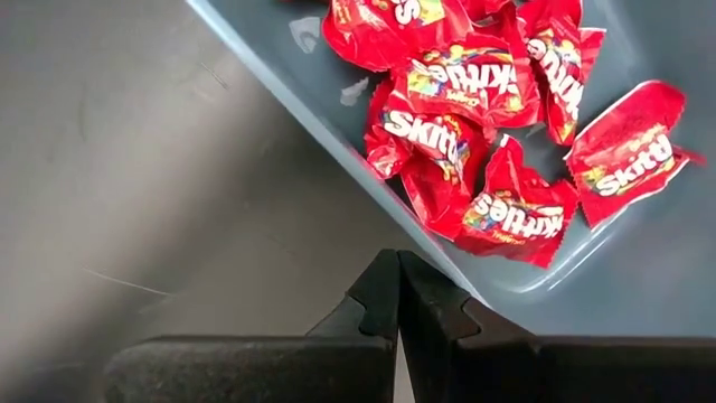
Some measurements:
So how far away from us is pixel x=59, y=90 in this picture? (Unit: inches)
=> 6.2 inches
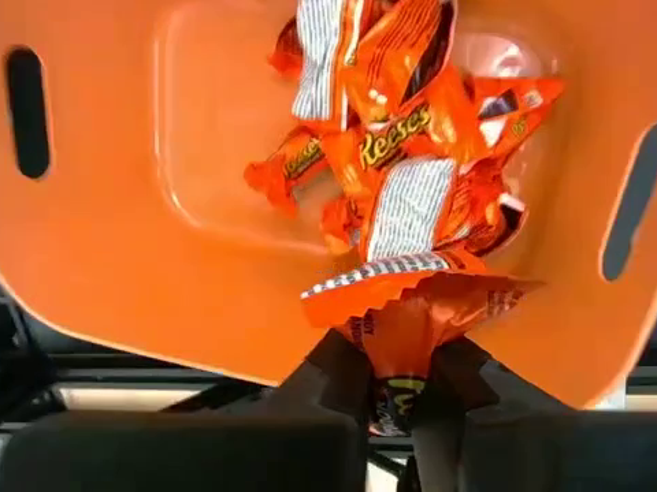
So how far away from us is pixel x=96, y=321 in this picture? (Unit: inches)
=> 8.2 inches
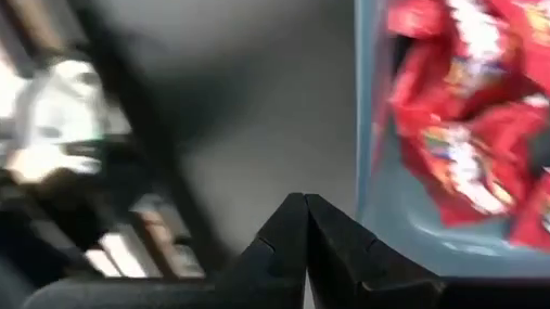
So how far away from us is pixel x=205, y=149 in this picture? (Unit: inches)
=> 9.7 inches
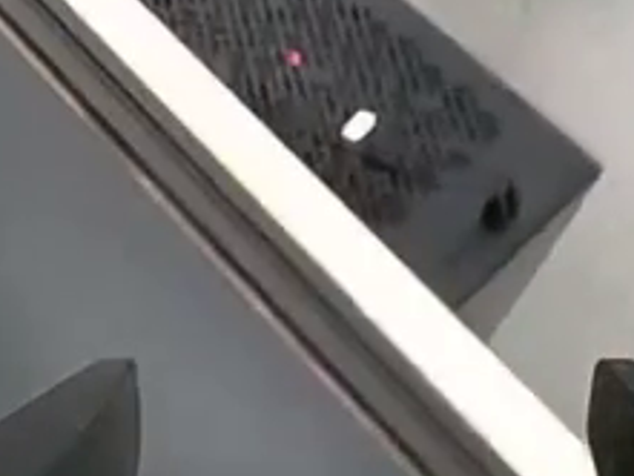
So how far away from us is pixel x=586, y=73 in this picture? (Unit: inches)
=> 52.2 inches
